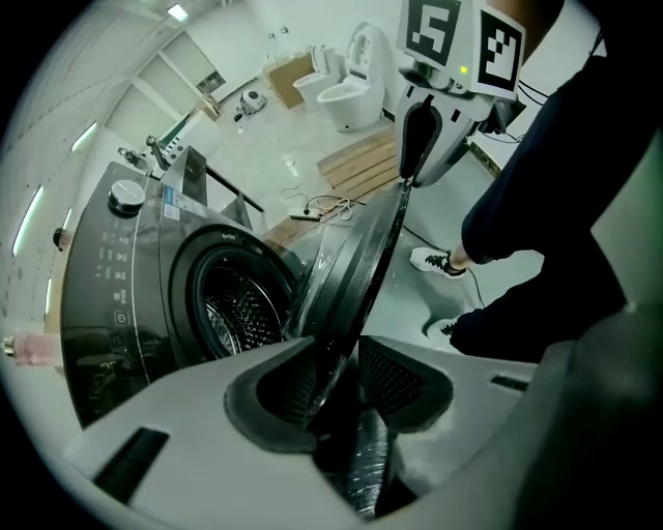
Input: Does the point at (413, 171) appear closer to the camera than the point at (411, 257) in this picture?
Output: yep
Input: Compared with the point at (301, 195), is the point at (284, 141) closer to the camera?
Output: nope
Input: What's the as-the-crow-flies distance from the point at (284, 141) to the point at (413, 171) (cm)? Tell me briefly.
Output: The distance from the point at (284, 141) to the point at (413, 171) is 205.3 cm.
